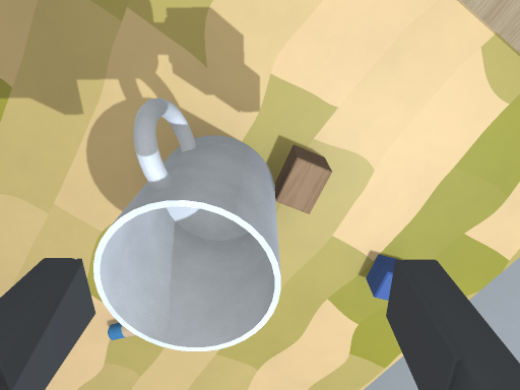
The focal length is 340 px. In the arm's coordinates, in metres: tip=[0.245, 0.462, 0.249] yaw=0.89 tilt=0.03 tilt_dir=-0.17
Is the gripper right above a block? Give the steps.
Block: pixel (302, 179)
Where the gripper would land: (252, 148)
Error right in the image ≈ 0.033 m
Error up in the image ≈ -0.012 m
Image right, in the arm's axes = (cos(yaw), sin(yaw)) = (cos(0.89), sin(0.89)) = (0.629, 0.777)
Image up, in the arm's axes = (-sin(yaw), cos(yaw)) = (-0.777, 0.629)
Move = error right · image right + error up · image up = 0.033 · (0.629, 0.777) + (-0.012) · (-0.777, 0.629) = (0.030, 0.018) m
Goal = tip + move = (0.245, 0.462) + (0.030, 0.018) = (0.275, 0.480) m
Length of the move = √(0.030² + 0.018²) = 0.035 m
Lined up (within 0.02 m)? 0.035 ≥ 0.02, so no
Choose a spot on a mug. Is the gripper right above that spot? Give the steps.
Mug: pixel (191, 251)
Where the gripper would land: (252, 148)
Error right in the image ≈ -0.047 m
Error up in the image ≈ -0.070 m
Image right, in the arm's axes = (cos(yaw), sin(yaw)) = (cos(0.89), sin(0.89)) = (0.629, 0.777)
Image up, in the arm's axes = (-sin(yaw), cos(yaw)) = (-0.777, 0.629)
Move = error right · image right + error up · image up = -0.047 · (0.629, 0.777) + (-0.070) · (-0.777, 0.629) = (0.025, -0.081) m
Goal = tip + move = (0.245, 0.462) + (0.025, -0.081) = (0.270, 0.381) m
Length of the move = √(0.025² + (-0.081)²) = 0.085 m
Lined up (within 0.02 m)? 0.085 ≥ 0.02, so no
